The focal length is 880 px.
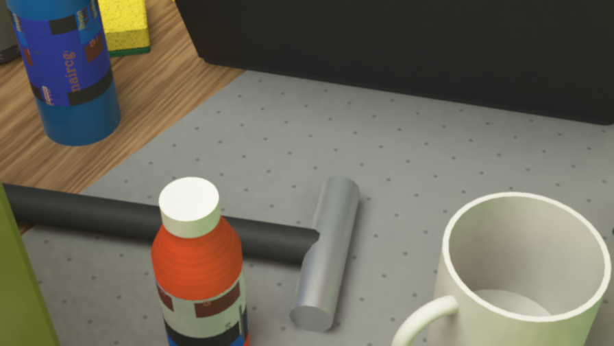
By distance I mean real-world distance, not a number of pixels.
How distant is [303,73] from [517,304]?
0.262m

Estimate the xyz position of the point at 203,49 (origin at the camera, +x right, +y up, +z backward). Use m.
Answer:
(-0.083, 0.099, -0.706)

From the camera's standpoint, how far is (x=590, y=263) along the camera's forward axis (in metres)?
0.489

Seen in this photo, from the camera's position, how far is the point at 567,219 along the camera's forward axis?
49.5cm

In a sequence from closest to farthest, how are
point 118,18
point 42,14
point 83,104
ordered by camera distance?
point 42,14 → point 83,104 → point 118,18

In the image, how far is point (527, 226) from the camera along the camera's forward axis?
20.26 inches

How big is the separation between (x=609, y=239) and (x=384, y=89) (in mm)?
209

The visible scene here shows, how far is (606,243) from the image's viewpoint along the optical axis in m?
0.593

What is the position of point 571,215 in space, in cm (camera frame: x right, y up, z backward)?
(14.8, -2.4, -49.0)

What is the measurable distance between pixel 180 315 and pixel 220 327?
0.081ft

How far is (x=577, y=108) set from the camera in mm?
660

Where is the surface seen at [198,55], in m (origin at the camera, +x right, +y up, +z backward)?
(-0.089, 0.096, -0.718)

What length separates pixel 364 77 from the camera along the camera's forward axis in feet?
2.261

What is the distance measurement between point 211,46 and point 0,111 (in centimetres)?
17.3

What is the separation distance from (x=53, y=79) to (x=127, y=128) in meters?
0.078

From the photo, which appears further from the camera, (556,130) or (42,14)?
(556,130)

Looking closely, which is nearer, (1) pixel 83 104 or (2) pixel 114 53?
(1) pixel 83 104

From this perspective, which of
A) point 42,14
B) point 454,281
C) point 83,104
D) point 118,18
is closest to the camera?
point 454,281

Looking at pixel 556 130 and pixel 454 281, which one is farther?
pixel 556 130

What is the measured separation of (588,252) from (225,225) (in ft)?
0.662

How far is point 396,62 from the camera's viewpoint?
25.81 inches

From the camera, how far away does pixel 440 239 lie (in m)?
0.596

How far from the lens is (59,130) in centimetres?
65.1
